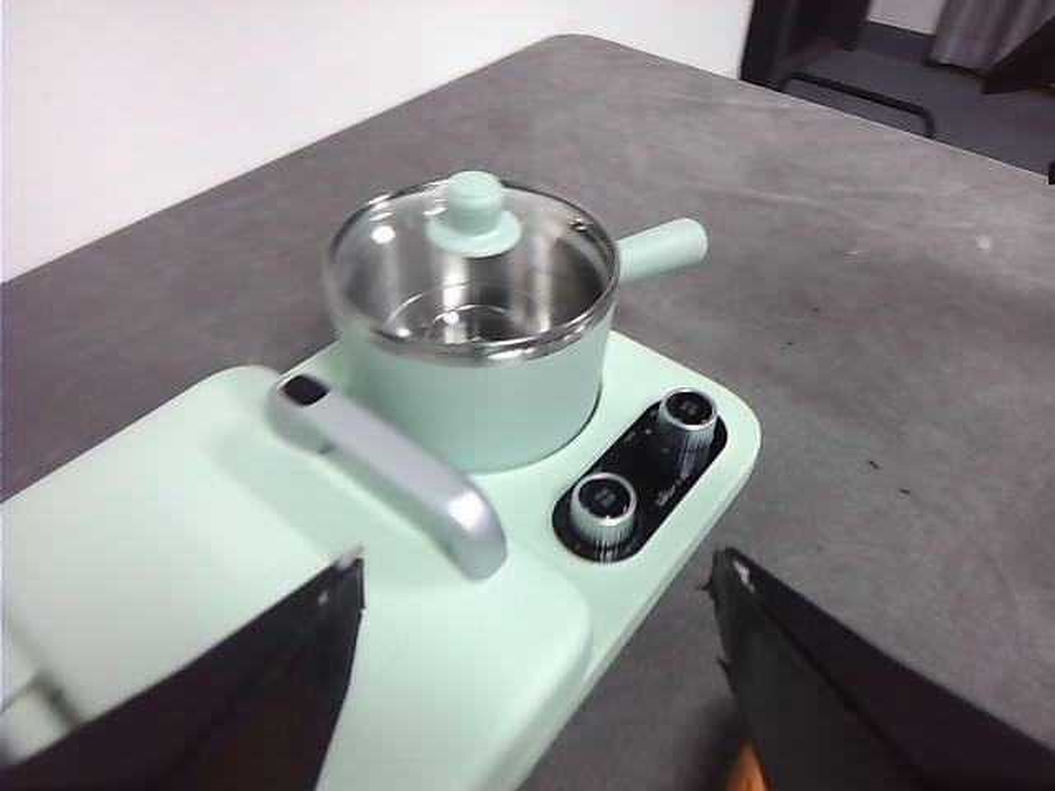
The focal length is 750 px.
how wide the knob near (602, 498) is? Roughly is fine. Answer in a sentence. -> The physical width of the knob near (602, 498) comes out to 3 centimetres.
